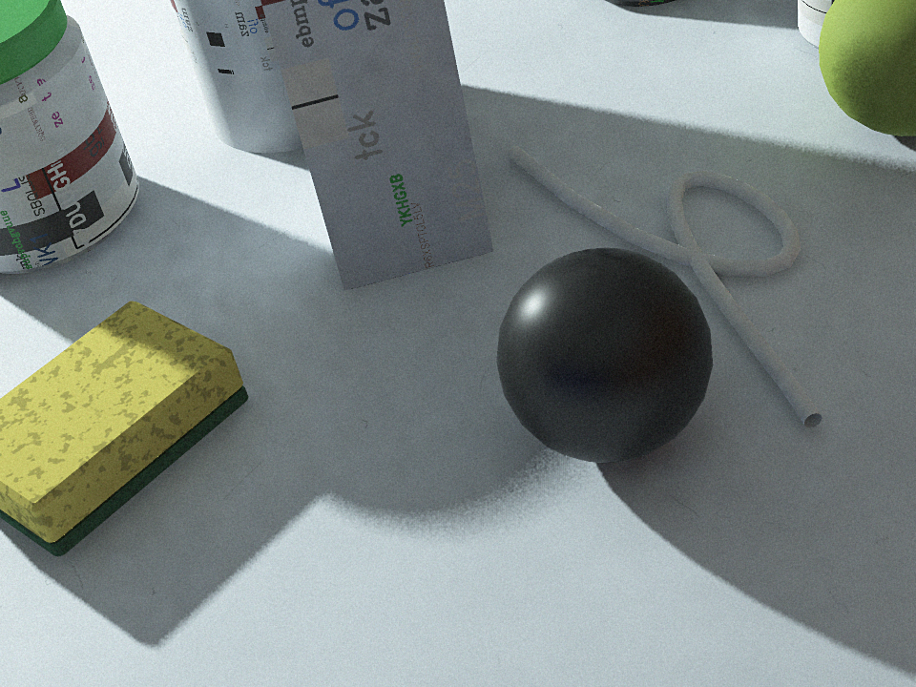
Prompt: gripper aperture needed for the ball at (604, 355), in cm?
Response: around 6.4 cm

Prompt: Judging from the image, how far is the ball at (604, 355) from the sponge at (108, 422), in cm?
Response: around 17.2 cm

Prompt: how far away is the ball at (604, 355) from the camera in this shot
Measure in cm.
Response: around 42.1 cm

